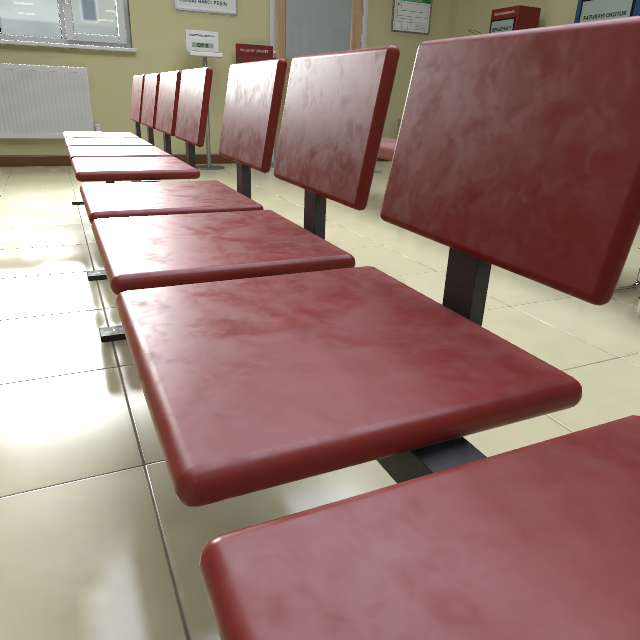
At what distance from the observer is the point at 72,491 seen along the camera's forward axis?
100.1cm

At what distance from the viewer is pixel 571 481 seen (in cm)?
40.9

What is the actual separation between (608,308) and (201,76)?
5.570 ft

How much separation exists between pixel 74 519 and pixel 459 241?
0.781 metres

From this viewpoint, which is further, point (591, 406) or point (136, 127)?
point (136, 127)

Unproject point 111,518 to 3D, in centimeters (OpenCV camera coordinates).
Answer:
(-35.9, 34.2, 94.2)

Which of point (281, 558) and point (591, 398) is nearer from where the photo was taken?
point (281, 558)

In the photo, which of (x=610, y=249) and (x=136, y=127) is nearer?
(x=610, y=249)

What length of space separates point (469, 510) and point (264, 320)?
372 millimetres

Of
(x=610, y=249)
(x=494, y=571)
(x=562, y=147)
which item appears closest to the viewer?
(x=494, y=571)

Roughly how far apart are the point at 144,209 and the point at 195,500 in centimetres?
101.8

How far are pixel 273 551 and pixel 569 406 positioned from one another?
365 mm

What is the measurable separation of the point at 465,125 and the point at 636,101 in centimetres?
23.5

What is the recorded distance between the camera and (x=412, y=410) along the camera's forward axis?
0.494m

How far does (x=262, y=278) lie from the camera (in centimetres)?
83.3

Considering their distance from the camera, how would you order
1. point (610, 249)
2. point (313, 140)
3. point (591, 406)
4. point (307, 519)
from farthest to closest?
point (591, 406)
point (313, 140)
point (610, 249)
point (307, 519)

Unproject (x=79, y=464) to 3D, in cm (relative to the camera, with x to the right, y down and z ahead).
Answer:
(-47.2, 28.4, 107.4)

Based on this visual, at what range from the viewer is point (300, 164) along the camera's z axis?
3.819 ft

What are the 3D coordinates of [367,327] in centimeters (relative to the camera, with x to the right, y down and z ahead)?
(5.8, 0.9, 66.9)

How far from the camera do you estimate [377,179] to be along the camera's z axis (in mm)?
5013

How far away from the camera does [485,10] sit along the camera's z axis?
574.6 centimetres

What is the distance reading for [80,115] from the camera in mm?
4953

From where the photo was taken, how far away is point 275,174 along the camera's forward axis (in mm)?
1290
